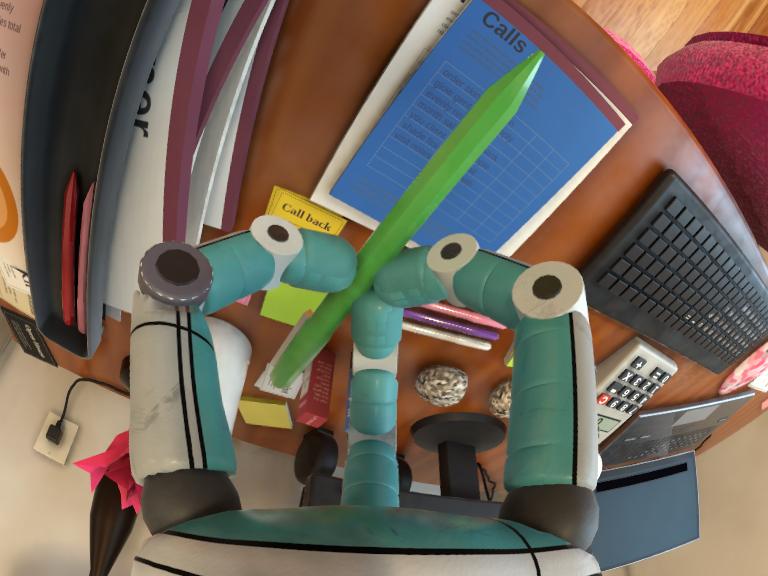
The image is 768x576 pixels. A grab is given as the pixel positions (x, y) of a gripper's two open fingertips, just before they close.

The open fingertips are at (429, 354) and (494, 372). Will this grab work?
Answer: No

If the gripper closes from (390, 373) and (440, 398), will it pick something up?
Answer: No

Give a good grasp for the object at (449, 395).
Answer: [[405, 379], [475, 372]]

